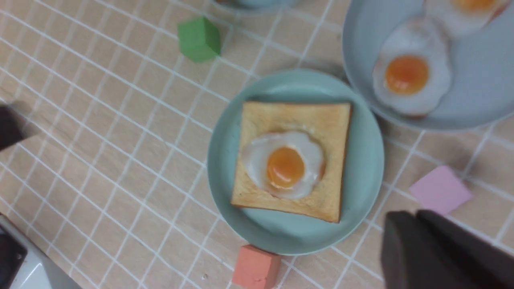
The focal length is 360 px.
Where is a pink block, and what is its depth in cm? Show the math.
Pixel: (439, 191)
Edge pixels: (423, 205), (458, 179)
Span in the image = √((458 - 423)² + (205 - 179)²) = 44 px
True span ≈ 3.6 cm
Distance = focal length · true span / span in the image = 360 · 3.6 / 44 = 29.5 cm
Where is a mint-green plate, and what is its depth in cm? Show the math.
Pixel: (286, 234)
Edge pixels: (273, 75), (319, 250)
Span in the image = √((319 - 273)² + (250 - 75)²) = 181 px
True span ≈ 18.6 cm
Distance = focal length · true span / span in the image = 360 · 18.6 / 181 = 37.0 cm
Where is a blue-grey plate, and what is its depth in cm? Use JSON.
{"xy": [477, 103], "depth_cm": 32.9}
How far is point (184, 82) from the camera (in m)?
0.452
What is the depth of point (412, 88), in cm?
34.5
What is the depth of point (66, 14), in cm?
53.9
